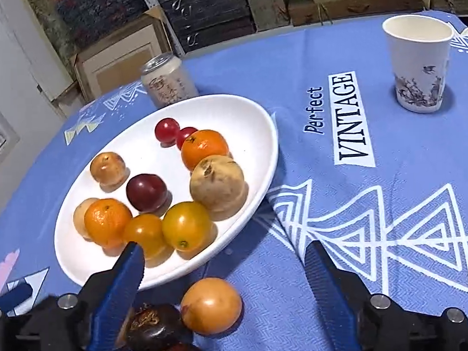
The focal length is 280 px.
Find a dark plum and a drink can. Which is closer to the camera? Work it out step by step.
Dark plum: pixel (146, 190), depth ≈ 24.4 cm
Drink can: pixel (168, 84), depth ≈ 35.1 cm
Depths: 24.4 < 35.1
Closer to the camera: dark plum
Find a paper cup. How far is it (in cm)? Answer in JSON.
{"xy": [419, 62], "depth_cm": 18.9}
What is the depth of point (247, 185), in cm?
24.1
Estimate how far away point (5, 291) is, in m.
0.284
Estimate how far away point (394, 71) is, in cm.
23.0
